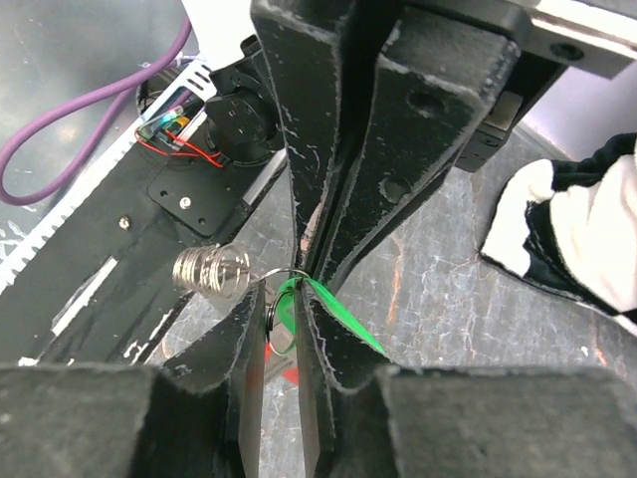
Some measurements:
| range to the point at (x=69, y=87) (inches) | 14.2 |
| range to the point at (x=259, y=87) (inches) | 10.5 |
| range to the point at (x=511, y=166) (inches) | 20.3 |
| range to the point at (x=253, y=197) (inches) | 15.6 |
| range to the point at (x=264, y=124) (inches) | 11.0 |
